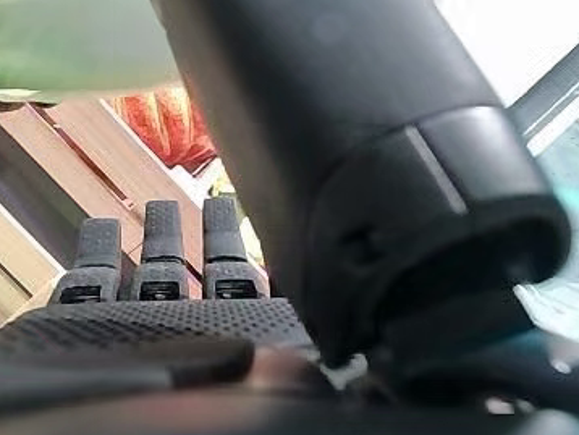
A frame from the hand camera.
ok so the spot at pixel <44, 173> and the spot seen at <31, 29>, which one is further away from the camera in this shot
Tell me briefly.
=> The spot at pixel <44, 173>.
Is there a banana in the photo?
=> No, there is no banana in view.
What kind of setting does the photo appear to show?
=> It appears to be an indoor space with brown wood-like boards or furniture in the background.
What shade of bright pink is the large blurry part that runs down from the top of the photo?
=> It isn't pink; it's black.
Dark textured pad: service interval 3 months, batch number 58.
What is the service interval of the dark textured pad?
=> The service interval of the dark textured pad is 3 months.
